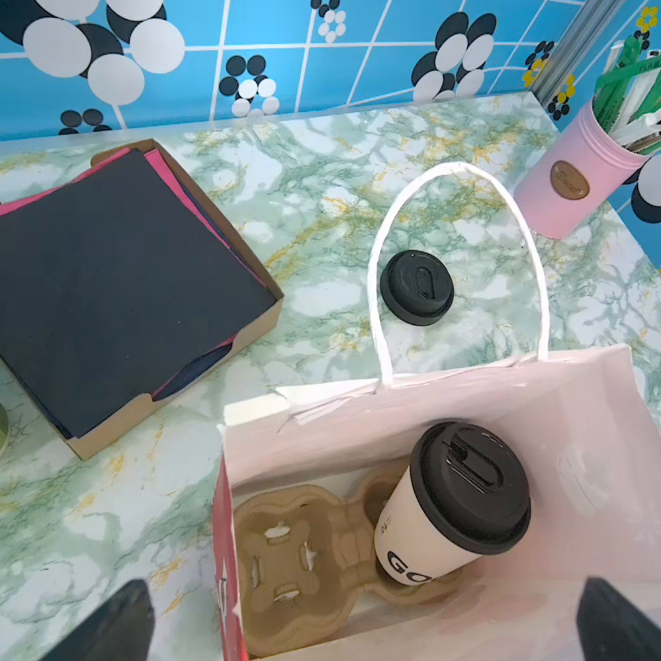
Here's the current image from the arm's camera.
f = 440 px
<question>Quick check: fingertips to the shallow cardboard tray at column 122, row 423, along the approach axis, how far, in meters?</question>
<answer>0.238 meters or so.</answer>
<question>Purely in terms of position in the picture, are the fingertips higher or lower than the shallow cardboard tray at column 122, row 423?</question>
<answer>The fingertips are lower in the picture.</answer>
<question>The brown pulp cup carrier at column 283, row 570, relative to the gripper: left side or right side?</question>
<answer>My answer: left.</answer>
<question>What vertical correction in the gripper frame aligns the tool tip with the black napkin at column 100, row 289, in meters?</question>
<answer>The up/down move of the end effector in its own frame that lines it up with the black napkin at column 100, row 289 is 0.038 meters down.</answer>
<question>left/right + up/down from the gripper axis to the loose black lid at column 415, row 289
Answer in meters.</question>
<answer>The sideways and vertical offset from the gripper's axis to the loose black lid at column 415, row 289 is 0.066 meters right and 0.076 meters down.</answer>
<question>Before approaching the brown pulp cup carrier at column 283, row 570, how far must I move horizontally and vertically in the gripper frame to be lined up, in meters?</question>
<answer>The alignment correction needed for the brown pulp cup carrier at column 283, row 570 in the end effector's frame is 0.054 meters left and 0.198 meters down.</answer>
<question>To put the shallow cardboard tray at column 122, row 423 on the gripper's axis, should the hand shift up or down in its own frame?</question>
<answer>In gripper coordinates, the vertical direction toward the shallow cardboard tray at column 122, row 423 is down.</answer>
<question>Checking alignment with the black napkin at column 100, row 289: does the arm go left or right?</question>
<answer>Hmm, left.</answer>
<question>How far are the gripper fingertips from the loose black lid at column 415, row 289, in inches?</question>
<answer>Approximately 16.3 inches.</answer>
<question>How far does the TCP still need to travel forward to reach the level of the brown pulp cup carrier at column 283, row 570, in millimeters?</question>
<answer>About 165 millimeters, forward only.</answer>
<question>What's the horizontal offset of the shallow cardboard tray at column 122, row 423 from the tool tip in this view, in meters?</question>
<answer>0.192 meters left to line up with the shallow cardboard tray at column 122, row 423.</answer>
